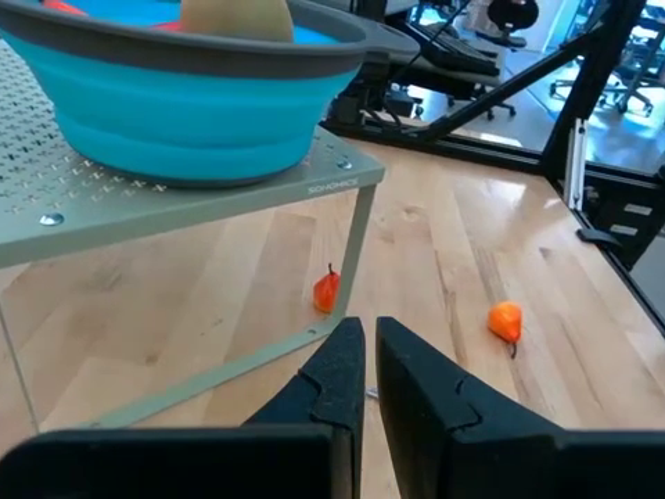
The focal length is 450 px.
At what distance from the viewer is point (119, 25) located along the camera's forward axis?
154mm

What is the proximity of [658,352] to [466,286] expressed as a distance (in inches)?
7.51

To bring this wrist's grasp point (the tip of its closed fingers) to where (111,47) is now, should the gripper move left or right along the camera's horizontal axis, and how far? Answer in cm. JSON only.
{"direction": "left", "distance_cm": 8.8}

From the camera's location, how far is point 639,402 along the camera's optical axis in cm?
37.6

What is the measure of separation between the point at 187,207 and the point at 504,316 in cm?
30.5

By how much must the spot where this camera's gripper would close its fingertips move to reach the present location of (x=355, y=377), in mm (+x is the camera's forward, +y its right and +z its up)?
(-36, -4, -1)

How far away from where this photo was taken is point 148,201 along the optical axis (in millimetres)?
217

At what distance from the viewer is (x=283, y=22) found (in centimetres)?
21.7

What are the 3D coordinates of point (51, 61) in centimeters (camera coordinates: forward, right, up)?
(17.4, -11.1, 7.4)

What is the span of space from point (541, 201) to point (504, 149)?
161 millimetres

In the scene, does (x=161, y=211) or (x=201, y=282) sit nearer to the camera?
(x=161, y=211)

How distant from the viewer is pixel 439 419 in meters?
0.062

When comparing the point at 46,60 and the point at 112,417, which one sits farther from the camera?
the point at 112,417

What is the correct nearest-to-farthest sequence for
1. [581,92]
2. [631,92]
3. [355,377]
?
[355,377] < [581,92] < [631,92]

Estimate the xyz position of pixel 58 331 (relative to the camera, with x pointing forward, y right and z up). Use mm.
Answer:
(328, -204, -61)

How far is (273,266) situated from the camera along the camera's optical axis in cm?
43.9

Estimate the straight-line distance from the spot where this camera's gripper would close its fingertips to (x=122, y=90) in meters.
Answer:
0.141

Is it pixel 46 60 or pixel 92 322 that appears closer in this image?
pixel 46 60

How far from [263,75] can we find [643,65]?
574.5 cm

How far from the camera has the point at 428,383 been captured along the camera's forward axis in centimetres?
7.1

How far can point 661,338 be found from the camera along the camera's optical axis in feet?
1.492

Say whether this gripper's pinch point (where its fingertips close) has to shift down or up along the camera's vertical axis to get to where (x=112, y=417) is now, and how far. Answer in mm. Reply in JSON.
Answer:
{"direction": "down", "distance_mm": 87}

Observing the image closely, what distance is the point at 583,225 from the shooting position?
0.645 m

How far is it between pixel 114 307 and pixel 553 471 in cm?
37.6

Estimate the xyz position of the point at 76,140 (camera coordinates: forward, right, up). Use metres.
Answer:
(0.216, -0.125, 0.053)

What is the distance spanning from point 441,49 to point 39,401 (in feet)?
3.505

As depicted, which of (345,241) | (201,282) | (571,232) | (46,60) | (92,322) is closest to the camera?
(46,60)
